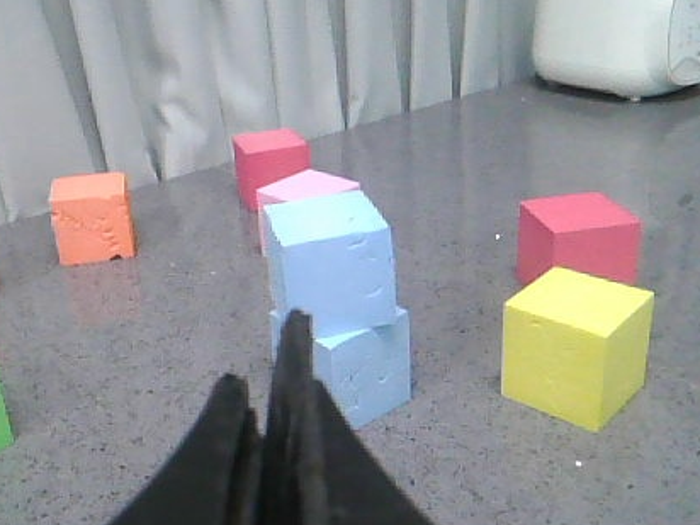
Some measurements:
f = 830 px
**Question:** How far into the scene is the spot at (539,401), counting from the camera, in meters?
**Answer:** 0.495

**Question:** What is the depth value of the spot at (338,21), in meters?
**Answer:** 0.979

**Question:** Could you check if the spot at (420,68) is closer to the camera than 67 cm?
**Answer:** Nope.

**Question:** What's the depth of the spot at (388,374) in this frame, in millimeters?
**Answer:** 490

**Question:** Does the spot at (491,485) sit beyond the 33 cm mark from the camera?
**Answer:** Yep.

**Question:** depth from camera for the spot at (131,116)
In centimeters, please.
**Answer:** 82.7

